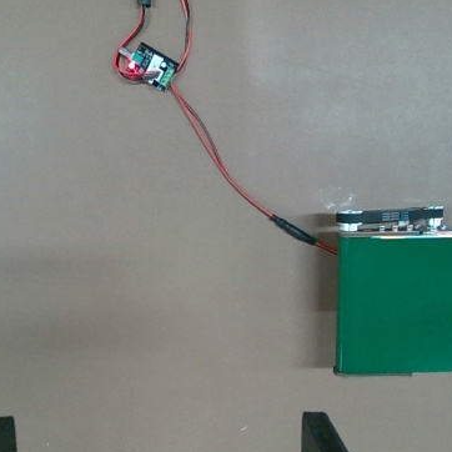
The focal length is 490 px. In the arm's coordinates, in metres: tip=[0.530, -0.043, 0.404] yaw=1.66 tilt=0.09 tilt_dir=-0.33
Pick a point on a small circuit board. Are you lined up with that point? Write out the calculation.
Small circuit board: pixel (156, 68)
Where the gripper would land: (196, 237)
Error right in the picture: about -0.040 m
Error up in the picture: about 0.191 m
Picture right, in the arm's axes = (cos(yaw), sin(yaw)) = (cos(1.66), sin(1.66)) = (-0.089, 0.996)
Picture up, in the arm's axes = (-sin(yaw), cos(yaw)) = (-0.996, -0.089)
Move = error right * picture right + error up * picture up = -0.040 * (-0.089, 0.996) + 0.191 * (-0.996, -0.089) = (-0.187, -0.057) m
Goal = tip + move = (0.530, -0.043) + (-0.187, -0.057) = (0.343, -0.100) m
Length of the move = sqrt((-0.187)^2 + (-0.057)^2) = 0.195 m
Lined up (within 0.02 m)? 0.195 >= 0.02, so no
